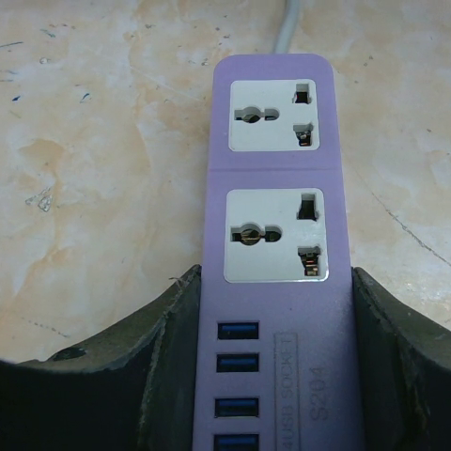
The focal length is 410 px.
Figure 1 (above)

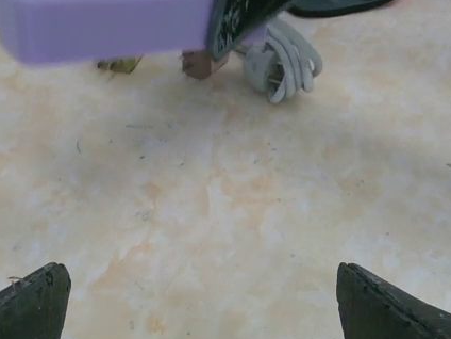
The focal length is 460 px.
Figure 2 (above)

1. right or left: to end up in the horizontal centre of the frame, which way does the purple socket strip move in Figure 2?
right
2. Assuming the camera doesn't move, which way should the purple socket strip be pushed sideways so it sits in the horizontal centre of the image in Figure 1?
left
